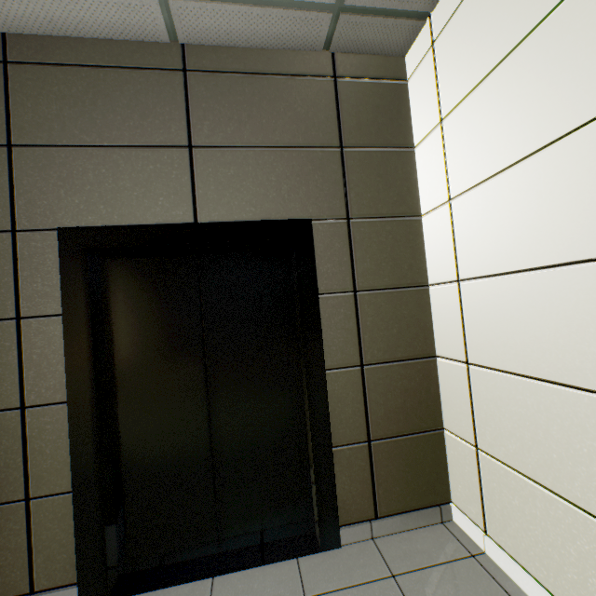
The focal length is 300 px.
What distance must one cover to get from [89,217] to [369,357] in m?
1.95

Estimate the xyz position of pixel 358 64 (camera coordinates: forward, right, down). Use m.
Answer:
(2.12, 0.43, -1.66)

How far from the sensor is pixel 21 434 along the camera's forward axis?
5.44 ft

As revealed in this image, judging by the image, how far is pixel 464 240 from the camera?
1.75 m

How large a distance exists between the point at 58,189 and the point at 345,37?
2057 mm

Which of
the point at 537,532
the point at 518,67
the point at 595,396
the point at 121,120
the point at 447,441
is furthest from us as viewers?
the point at 447,441

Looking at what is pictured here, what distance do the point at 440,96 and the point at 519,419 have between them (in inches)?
74.9

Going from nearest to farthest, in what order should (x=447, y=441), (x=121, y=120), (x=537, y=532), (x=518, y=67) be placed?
(x=518, y=67)
(x=537, y=532)
(x=121, y=120)
(x=447, y=441)

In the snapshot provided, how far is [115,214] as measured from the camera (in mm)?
1800

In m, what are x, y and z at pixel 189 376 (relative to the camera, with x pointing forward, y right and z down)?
(1.93, -0.70, 0.51)

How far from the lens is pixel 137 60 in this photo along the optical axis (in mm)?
1867

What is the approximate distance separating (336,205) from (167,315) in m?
1.34

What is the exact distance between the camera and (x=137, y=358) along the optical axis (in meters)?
1.88

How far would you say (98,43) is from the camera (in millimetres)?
1834

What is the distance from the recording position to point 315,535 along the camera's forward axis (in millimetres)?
1988

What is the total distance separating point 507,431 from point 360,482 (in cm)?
95

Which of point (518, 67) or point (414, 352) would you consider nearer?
point (518, 67)

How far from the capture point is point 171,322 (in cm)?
193

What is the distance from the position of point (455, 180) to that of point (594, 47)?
751 mm

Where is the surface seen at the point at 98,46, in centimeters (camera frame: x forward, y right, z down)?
(183, -123, -155)

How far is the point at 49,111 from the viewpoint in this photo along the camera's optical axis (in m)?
1.77

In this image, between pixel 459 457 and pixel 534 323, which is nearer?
pixel 534 323
